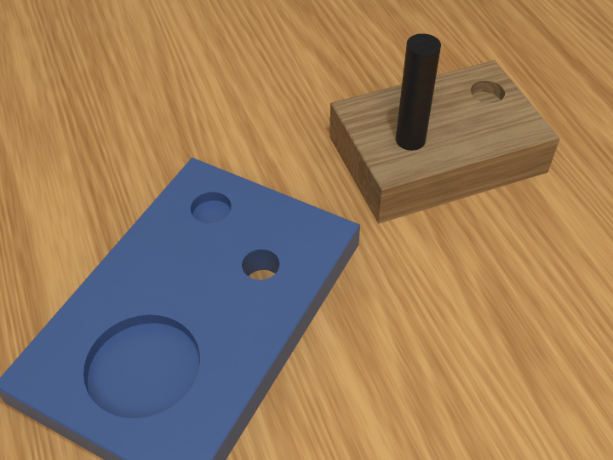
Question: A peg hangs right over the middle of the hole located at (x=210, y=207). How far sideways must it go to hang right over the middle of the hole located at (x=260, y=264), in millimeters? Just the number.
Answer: 34

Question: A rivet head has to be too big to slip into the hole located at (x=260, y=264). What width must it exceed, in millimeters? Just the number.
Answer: 13

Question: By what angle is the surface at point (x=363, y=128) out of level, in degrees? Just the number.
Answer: 0

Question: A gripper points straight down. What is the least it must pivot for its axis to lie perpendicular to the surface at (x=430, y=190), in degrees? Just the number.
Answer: 90

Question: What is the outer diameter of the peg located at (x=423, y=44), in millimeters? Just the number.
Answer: 12

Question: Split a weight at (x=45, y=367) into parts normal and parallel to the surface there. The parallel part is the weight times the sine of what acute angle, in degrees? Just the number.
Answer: 0

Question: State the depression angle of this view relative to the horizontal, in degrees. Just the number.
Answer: 51

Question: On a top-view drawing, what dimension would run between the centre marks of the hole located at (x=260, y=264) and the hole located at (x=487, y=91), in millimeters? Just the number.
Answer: 124

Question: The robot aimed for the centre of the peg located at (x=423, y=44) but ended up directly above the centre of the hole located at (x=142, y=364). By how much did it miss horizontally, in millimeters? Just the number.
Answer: 134

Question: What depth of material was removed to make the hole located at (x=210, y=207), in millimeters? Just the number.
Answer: 5

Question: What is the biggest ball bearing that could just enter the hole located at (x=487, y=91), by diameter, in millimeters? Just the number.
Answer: 14

